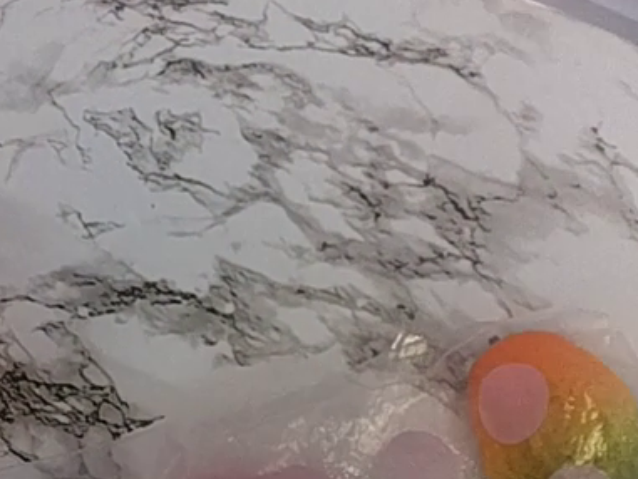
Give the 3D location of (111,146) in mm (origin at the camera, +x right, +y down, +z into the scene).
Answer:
(-102, -48, 271)

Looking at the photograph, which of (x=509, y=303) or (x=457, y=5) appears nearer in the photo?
(x=509, y=303)

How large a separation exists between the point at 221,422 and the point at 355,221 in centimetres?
10.1

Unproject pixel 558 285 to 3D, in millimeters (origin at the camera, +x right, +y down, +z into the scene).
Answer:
(103, 18, 233)

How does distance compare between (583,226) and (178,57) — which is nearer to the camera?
(583,226)

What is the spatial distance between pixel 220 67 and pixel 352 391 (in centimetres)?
17.3

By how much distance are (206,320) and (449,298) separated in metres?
0.101

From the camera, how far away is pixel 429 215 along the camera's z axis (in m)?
0.248

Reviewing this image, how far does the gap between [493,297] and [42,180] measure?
22.1 centimetres

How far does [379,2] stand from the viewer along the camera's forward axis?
298mm

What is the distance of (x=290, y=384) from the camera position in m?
0.222

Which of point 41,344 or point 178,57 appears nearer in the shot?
point 41,344

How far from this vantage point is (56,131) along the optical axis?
27.8cm

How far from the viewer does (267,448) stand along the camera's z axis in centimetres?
21.3

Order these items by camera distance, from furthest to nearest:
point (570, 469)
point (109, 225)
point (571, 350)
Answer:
1. point (109, 225)
2. point (571, 350)
3. point (570, 469)

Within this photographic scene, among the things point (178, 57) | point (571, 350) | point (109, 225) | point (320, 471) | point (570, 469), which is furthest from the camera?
point (178, 57)

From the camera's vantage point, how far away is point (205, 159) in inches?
10.41

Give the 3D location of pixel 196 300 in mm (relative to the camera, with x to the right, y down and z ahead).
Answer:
(-51, 26, 238)

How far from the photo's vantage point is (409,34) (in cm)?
28.8

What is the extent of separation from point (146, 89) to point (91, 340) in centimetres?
13.3

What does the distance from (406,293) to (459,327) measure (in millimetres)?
26

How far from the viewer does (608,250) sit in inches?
9.35

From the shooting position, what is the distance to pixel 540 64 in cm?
27.8
